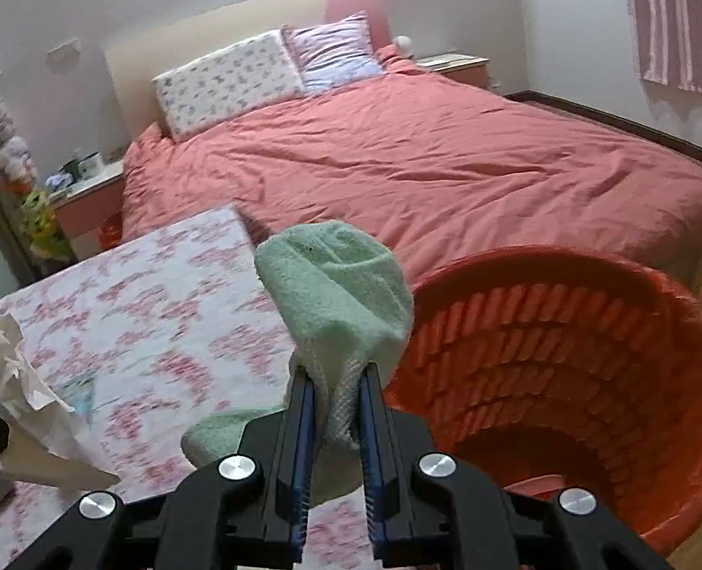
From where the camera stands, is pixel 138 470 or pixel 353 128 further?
pixel 353 128

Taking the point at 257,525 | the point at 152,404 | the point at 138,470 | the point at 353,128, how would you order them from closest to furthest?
the point at 257,525 → the point at 138,470 → the point at 152,404 → the point at 353,128

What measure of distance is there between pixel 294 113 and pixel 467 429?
165.9 cm

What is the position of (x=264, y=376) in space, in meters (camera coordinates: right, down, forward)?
(-0.058, 0.061, 0.298)

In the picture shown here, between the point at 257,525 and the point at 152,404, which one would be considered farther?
the point at 152,404

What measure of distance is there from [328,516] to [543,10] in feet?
10.256

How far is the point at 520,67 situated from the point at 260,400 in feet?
10.364

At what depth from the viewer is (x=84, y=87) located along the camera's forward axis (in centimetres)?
182.0

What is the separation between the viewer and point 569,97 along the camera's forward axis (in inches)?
100.57

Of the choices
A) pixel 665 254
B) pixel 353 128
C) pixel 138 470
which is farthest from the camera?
pixel 353 128

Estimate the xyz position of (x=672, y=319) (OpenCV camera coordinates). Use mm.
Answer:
(240, 28, 278)

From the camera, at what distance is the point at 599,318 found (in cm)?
35.5

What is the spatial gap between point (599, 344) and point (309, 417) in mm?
358

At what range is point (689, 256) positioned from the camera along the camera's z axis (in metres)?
0.816

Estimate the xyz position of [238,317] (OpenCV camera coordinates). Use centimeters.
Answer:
(-9.0, 2.6, 35.6)

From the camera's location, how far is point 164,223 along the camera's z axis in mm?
1201

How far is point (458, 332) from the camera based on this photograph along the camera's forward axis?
391 millimetres

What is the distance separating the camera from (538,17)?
242.2 centimetres

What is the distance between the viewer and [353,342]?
0.366 feet

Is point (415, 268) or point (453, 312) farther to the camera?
point (415, 268)

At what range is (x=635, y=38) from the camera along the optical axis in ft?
5.956

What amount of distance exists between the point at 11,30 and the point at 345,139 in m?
1.809

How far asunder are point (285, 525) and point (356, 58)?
2.319 metres
